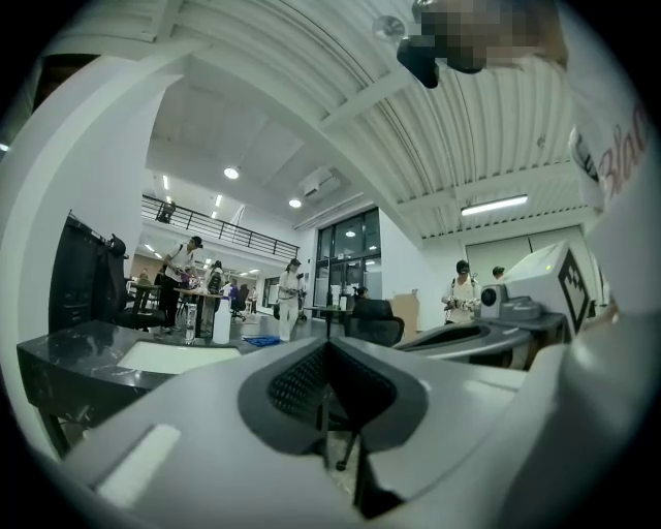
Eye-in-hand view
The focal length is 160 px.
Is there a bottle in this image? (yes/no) yes
